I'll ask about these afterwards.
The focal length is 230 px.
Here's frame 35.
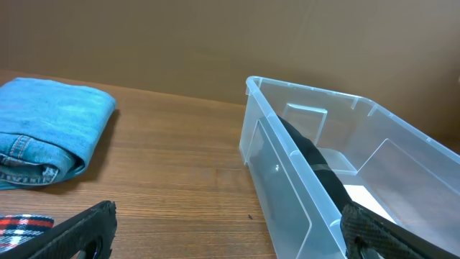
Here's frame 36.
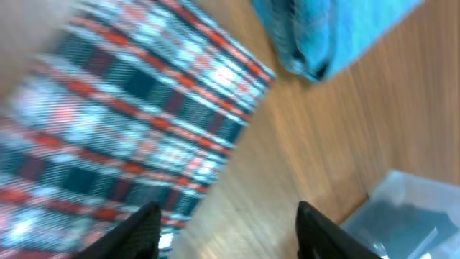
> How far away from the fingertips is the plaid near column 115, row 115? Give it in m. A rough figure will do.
The gap is 0.10 meters.
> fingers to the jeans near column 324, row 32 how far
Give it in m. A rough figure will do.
Something like 0.18 meters.
